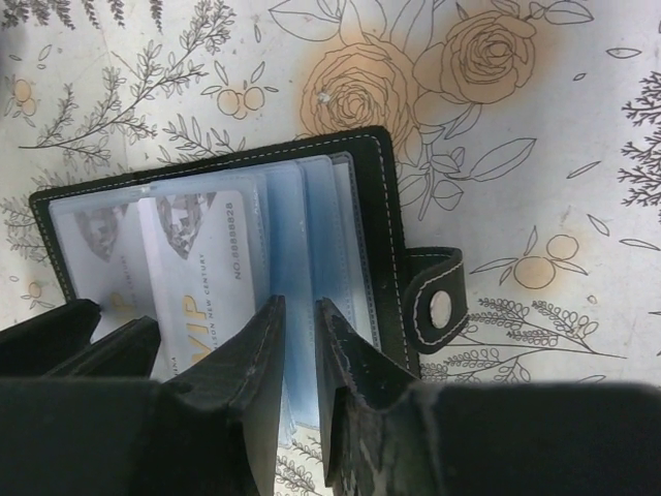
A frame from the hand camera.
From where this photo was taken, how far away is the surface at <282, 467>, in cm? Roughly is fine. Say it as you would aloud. Eighteen centimetres.
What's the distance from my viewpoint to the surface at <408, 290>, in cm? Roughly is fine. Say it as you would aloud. Fourteen centimetres.
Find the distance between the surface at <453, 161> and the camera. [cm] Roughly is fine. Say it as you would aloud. Fourteen centimetres.
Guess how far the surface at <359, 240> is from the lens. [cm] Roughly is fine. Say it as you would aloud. Fifteen centimetres.
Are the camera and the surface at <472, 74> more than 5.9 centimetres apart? Yes.
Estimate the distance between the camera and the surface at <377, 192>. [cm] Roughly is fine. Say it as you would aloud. Fifteen centimetres.
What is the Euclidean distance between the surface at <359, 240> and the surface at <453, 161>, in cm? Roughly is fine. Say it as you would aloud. Four centimetres.
